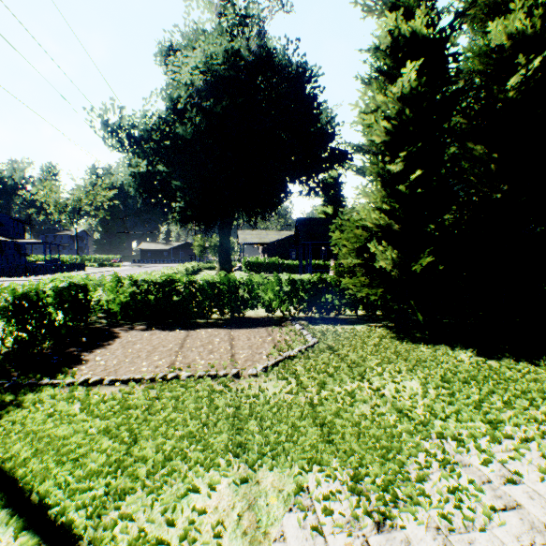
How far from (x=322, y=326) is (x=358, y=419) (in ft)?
19.8

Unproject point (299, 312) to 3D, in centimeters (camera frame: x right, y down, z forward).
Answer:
(108, 165, 1236)

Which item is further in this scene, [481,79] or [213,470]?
[481,79]

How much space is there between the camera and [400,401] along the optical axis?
5.39m

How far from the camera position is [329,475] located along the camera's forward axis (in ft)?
11.5

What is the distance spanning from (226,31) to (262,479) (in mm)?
25324

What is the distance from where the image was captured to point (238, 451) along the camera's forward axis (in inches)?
152

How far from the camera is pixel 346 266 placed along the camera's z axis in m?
11.1

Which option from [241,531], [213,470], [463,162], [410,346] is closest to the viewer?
[241,531]

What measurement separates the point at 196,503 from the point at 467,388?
5.23 meters

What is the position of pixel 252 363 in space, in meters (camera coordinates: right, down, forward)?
(-0.50, 2.20, 7.19)

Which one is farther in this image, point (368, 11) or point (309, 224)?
point (309, 224)

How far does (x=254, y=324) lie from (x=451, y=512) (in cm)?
868

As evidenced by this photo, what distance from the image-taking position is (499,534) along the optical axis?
2.81m

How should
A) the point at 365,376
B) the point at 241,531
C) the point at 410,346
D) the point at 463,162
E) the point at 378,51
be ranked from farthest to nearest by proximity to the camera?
the point at 463,162
the point at 378,51
the point at 410,346
the point at 365,376
the point at 241,531

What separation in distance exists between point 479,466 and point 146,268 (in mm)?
59790

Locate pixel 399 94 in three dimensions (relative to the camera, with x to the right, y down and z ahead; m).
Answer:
(4.08, -5.76, 9.77)

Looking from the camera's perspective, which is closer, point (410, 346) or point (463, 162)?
point (410, 346)

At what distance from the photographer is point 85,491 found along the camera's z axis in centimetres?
324

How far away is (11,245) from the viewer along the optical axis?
45.7 metres

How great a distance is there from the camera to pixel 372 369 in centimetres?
675

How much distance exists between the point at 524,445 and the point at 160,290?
1075 centimetres

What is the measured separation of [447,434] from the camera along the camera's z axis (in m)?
4.35
